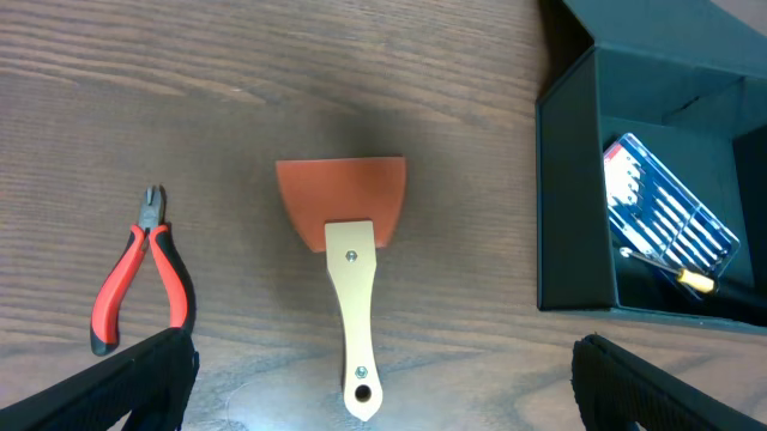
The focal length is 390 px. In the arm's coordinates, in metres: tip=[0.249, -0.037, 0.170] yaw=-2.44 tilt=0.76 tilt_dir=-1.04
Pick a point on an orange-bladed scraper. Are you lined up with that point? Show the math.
Orange-bladed scraper: pixel (342, 192)
Going straight down, the gripper lands at: (342, 341)
Error right in the picture: about -0.004 m
Error up in the picture: about 0.103 m
Picture right, in the arm's axes = (cos(yaw), sin(yaw)) = (cos(-2.44), sin(-2.44)) = (-0.764, -0.645)
Picture up, in the arm's axes = (-sin(yaw), cos(yaw)) = (0.645, -0.764)
Move = error right * picture right + error up * picture up = -0.004 * (-0.764, -0.645) + 0.103 * (0.645, -0.764) = (0.069, -0.076) m
Goal = tip + move = (0.249, -0.037) + (0.069, -0.076) = (0.318, -0.113) m
Length of the move = sqrt(0.069^2 + (-0.076)^2) = 0.103 m
Lined up (within 0.02 m)? 0.103 >= 0.02, so no
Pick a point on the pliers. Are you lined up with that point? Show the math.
Pliers: pixel (150, 228)
Going straight down, the gripper lands at: (342, 341)
Error right in the picture: about -0.130 m
Error up in the picture: about 0.071 m
Picture right, in the arm's axes = (cos(yaw), sin(yaw)) = (cos(-2.44), sin(-2.44)) = (-0.764, -0.645)
Picture up, in the arm's axes = (-sin(yaw), cos(yaw)) = (0.645, -0.764)
Move = error right * picture right + error up * picture up = -0.130 * (-0.764, -0.645) + 0.071 * (0.645, -0.764) = (0.145, 0.030) m
Goal = tip + move = (0.249, -0.037) + (0.145, 0.030) = (0.394, -0.007) m
Length of the move = sqrt(0.145^2 + 0.030^2) = 0.148 m
Lined up (within 0.02 m)? 0.148 >= 0.02, so no
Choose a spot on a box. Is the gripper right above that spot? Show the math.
Box: pixel (664, 82)
Going straight down, the gripper lands at: (342, 341)
Error right in the picture: about 0.233 m
Error up in the picture: about 0.189 m
Picture right, in the arm's axes = (cos(yaw), sin(yaw)) = (cos(-2.44), sin(-2.44)) = (-0.764, -0.645)
Picture up, in the arm's axes = (-sin(yaw), cos(yaw)) = (0.645, -0.764)
Move = error right * picture right + error up * picture up = 0.233 * (-0.764, -0.645) + 0.189 * (0.645, -0.764) = (-0.056, -0.295) m
Goal = tip + move = (0.249, -0.037) + (-0.056, -0.295) = (0.193, -0.332) m
Length of the move = sqrt((-0.056)^2 + (-0.295)^2) = 0.300 m
Lined up (within 0.02 m)? 0.300 >= 0.02, so no
